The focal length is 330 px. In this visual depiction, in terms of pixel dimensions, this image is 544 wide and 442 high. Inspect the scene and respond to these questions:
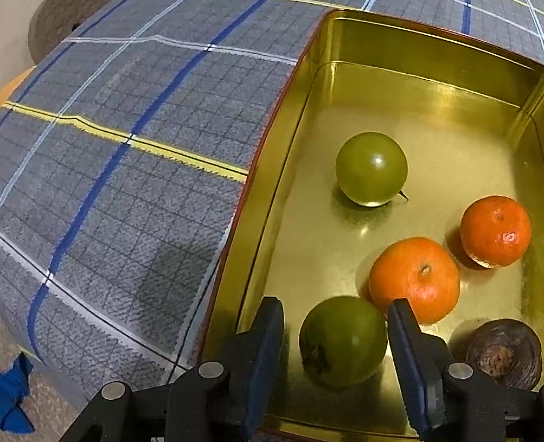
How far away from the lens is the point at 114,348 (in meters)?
0.15

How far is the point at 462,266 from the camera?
0.15 metres

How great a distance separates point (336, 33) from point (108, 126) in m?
0.18

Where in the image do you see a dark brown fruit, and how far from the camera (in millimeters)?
(503,352), 107 millimeters

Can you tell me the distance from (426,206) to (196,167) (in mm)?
136

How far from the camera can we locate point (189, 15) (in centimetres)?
29.1

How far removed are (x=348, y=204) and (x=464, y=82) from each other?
0.14 m

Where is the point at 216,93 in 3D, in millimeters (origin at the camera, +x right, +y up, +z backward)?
(-43, 91, -226)

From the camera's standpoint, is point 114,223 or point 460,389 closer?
point 460,389

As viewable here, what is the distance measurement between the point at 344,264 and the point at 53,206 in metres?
0.20

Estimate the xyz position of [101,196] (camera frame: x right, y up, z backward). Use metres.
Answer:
(-0.111, 0.015, -0.195)

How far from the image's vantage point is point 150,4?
322 mm

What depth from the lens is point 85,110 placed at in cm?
23.8

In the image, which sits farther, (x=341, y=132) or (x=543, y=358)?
(x=341, y=132)

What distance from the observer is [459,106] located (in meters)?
0.20

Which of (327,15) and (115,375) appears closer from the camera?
(115,375)

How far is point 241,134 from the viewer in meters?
0.20

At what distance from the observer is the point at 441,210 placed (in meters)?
0.17
